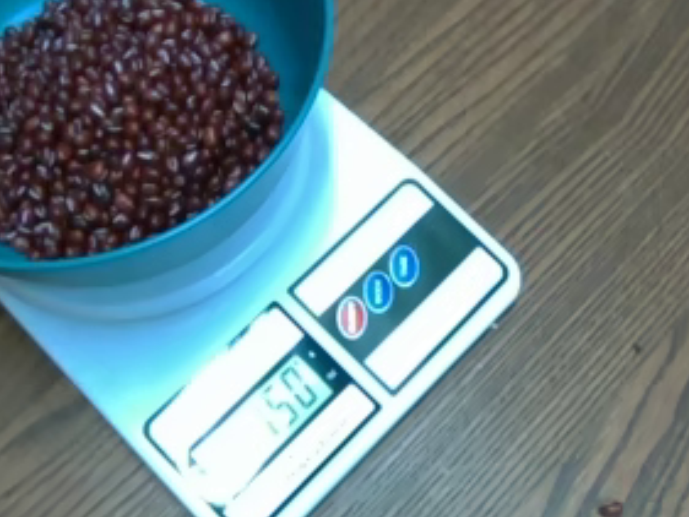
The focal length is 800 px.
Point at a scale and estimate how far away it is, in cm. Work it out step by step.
Location: (251, 361)
Endpoints: (113, 423), (405, 158)
Span in the image = sqrt((405 - 113)^2 + (423 - 158)^2) = 394 px
Physical span ≈ 15.0 cm
Distance = focal length * physical span / span in the image = 800 * 15.0 / 394 = 30.5 cm
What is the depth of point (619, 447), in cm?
29.7
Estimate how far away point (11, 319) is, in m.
0.321
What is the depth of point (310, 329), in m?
0.297
